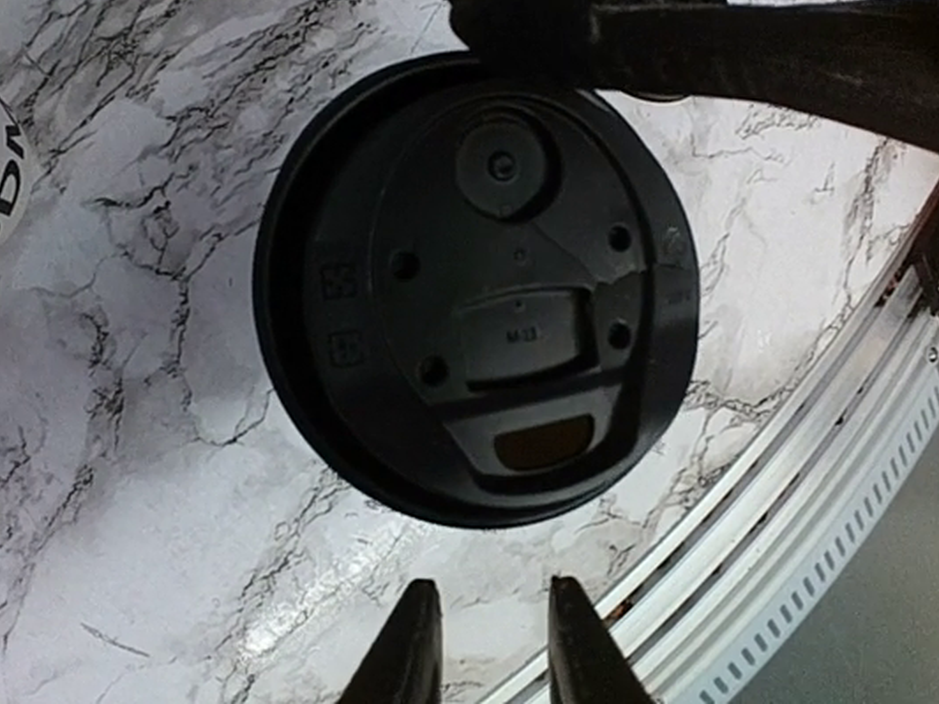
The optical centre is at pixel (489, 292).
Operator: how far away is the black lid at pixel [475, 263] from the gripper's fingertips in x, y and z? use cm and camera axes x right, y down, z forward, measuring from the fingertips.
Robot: -0.3, -5.8, 0.1
